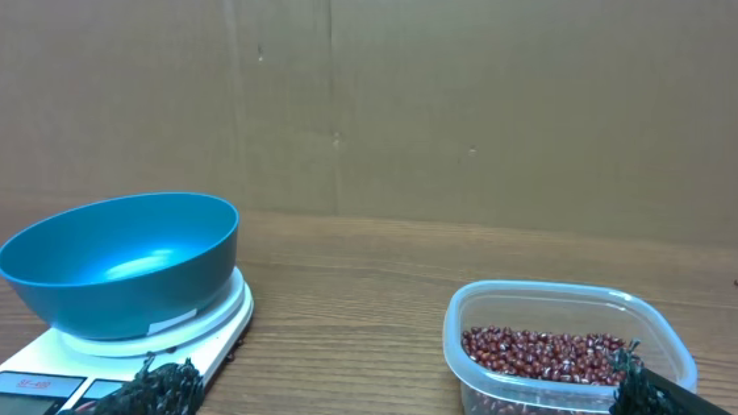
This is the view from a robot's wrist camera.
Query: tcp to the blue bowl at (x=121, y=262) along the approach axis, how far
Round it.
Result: The blue bowl at (x=121, y=262): 28 centimeters.
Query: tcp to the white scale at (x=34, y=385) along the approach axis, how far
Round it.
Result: The white scale at (x=34, y=385): 16 centimeters.
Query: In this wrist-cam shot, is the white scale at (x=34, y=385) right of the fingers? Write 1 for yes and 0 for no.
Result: 0
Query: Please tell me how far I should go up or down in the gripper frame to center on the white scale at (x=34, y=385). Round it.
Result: Shift 16 centimeters down.
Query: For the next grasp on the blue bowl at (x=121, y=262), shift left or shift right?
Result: Left.
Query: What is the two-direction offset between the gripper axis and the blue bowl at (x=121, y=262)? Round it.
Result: Go 28 centimeters left and 12 centimeters down.
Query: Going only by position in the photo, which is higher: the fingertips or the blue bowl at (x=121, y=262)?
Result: In the photo, the blue bowl at (x=121, y=262) appears higher than the fingertips.
